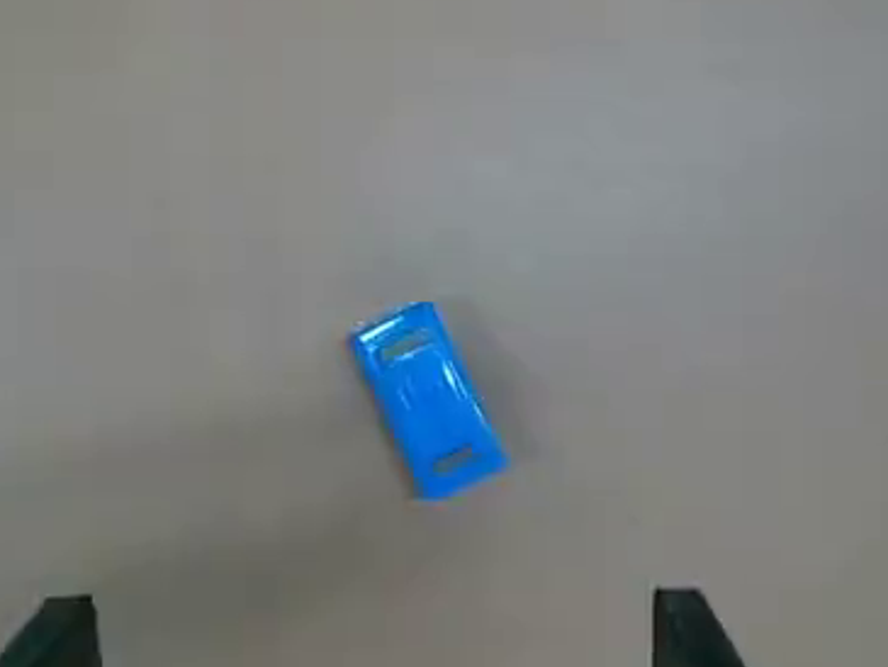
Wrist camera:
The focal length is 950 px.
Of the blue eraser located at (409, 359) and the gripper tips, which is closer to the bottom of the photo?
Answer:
the gripper tips
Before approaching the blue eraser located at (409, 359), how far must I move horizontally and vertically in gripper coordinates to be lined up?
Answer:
left 0.8 cm / down 4.2 cm
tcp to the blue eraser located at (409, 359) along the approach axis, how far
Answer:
38.3 cm
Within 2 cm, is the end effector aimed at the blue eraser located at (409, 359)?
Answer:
no
